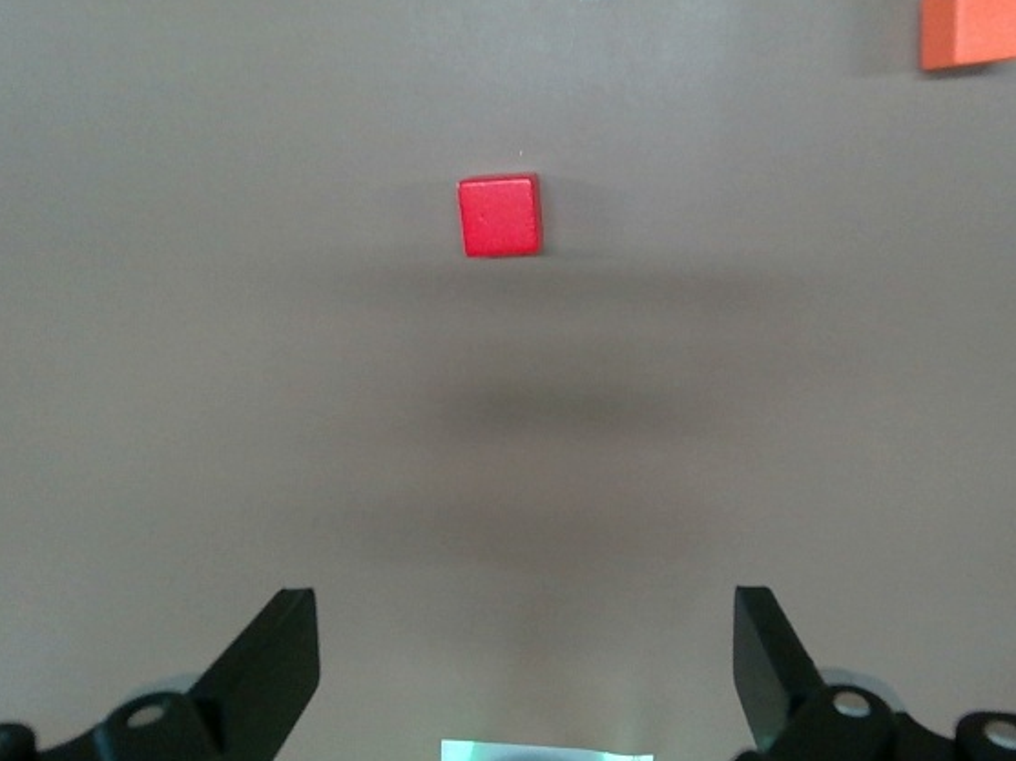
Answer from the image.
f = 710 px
Input: Drawing a vertical line through the orange block at pixel (985, 17), how many of the red block at pixel (498, 205) and the orange block at pixel (985, 17) lie strictly to its left in the picture: none or one?
Output: one
Input: Splitting the picture with one vertical line so the red block at pixel (498, 205) and the orange block at pixel (985, 17) land on different sides, which side gets the orange block at pixel (985, 17): right or left?
Output: right
